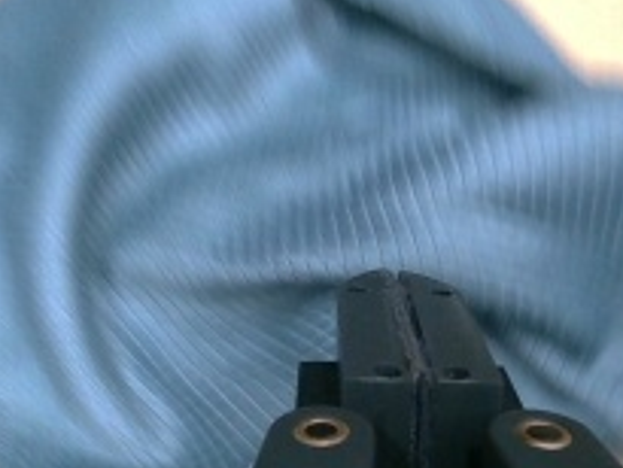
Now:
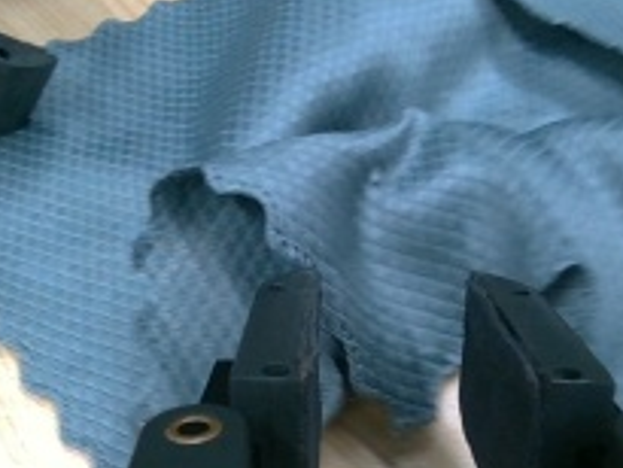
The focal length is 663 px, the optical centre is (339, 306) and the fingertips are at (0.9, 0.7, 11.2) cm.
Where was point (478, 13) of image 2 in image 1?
[289, 5]
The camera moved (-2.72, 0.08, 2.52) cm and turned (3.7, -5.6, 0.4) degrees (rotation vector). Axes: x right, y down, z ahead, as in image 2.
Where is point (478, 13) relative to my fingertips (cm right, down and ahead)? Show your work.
Same point in image 1: (289, 5)
Lens distortion: small
Corrected for the turn = (289, 5) rotated by (-3.7, 5.6, -0.4) degrees = (352, 56)
Shift in x = 352 − 478 = -126 px
Pixels from centre = 352 − 339 = 13 px
Depth = (focal length × move right − pixels from centre × move ahead) ÷ shift = (663 × (-2.72) − 13 × 2.52) ÷ (-126) = (-1803.36 − 32.76) ÷ (-126) = -1836.12 ÷ (-126) = 14.6 cm
Right of the camera = (x − centre x) × depth ÷ focal length = (478 − 339) × 14.6 ÷ 663 = 3.1 cm
Down from the camera = (y − centre y) × depth ÷ focal length = (13 − 306) × 14.6 ÷ 663 = -6.5 cm
Offset = (right, down, depth) − fingertips = (3.1, -6.5, 14.6) − (0.9, 0.7, 11.2) = (2.2, -7.2, 3.4) cm
Would closing now pinch that exact spot? no
